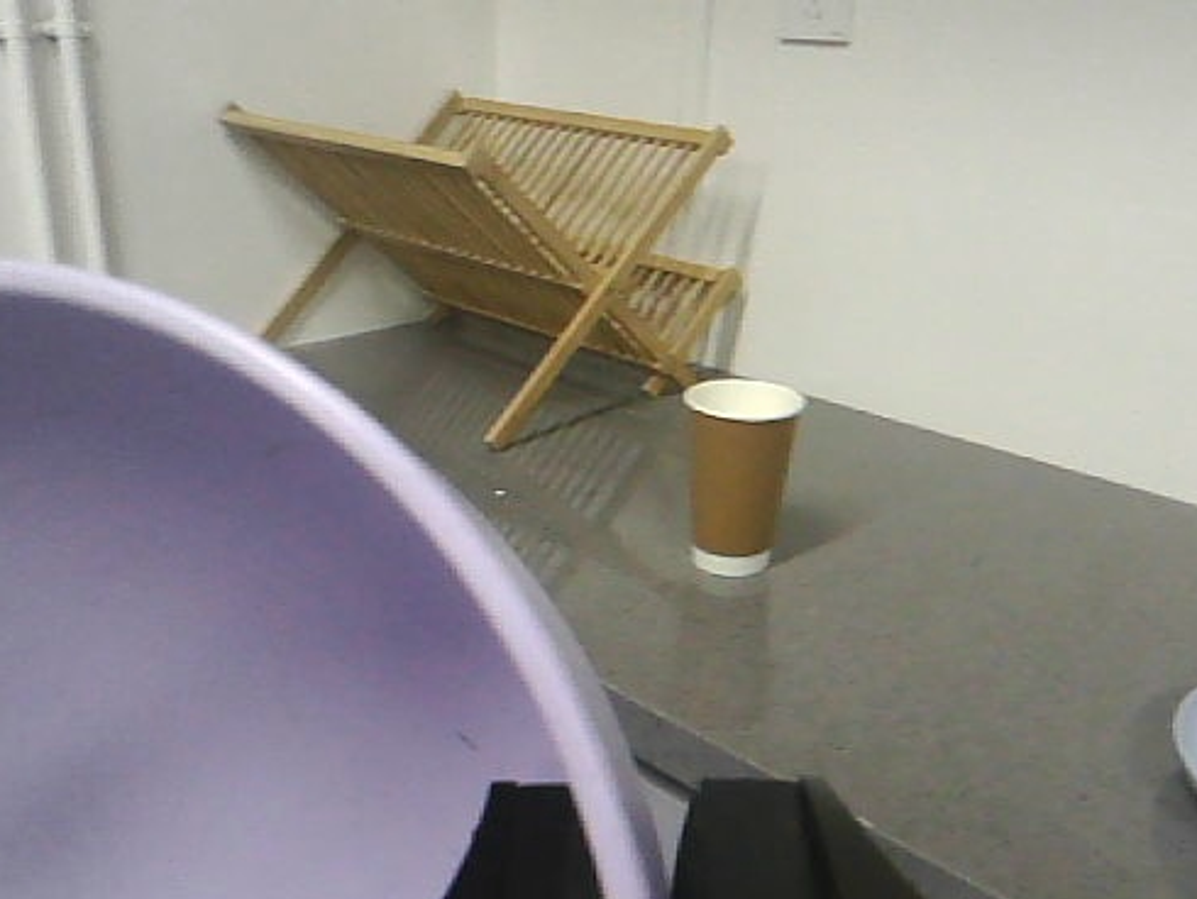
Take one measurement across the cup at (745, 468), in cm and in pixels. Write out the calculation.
Real span ≈ 14.7 cm
Edge pixels: (745, 379), (745, 575)
Span in pixels = 575 − 379 = 196 px
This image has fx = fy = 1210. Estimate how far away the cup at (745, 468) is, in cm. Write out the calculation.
Depth = focal length × real span / span in pixels = 1210 × 14.7 / 196 = 90.8 cm
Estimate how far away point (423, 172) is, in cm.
109.8
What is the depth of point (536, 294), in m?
1.27
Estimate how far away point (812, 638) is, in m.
0.83
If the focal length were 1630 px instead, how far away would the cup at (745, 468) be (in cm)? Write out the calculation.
Depth = focal length × real span / span in pixels = 1630 × 14.7 / 196 = 122.2 cm
